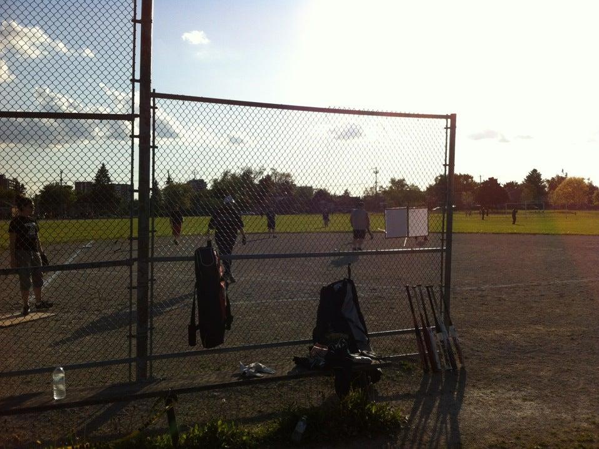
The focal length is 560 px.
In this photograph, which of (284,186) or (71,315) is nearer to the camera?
(284,186)

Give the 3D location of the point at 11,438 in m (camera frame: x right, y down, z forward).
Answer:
(-2.25, 1.67, 4.40)

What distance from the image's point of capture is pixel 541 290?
449 inches

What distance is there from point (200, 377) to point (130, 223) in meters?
1.54

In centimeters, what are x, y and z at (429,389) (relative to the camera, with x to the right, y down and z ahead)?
(131, 167, 567)

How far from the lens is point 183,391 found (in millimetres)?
4762

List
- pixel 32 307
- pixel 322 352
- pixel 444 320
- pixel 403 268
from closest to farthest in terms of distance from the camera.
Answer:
1. pixel 322 352
2. pixel 444 320
3. pixel 32 307
4. pixel 403 268

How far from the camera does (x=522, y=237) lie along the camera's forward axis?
2938 centimetres

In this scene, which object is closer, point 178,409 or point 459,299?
point 178,409

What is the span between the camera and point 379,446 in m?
4.35

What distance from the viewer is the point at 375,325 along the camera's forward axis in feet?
26.3

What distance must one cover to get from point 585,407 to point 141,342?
4.13 meters

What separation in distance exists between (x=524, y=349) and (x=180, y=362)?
4.22 m

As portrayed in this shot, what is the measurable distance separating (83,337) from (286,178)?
12.2 feet

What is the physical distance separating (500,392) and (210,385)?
2.85 metres

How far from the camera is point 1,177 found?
4.76 metres

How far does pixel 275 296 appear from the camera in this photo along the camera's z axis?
10758mm

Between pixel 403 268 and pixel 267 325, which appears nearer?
pixel 267 325

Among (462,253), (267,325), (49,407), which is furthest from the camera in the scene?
(462,253)

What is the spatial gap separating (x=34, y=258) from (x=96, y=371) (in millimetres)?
3158

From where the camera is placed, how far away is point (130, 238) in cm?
506

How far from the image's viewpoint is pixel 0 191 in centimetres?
493

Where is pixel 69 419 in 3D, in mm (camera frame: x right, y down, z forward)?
(-1968, 1671, 4798)
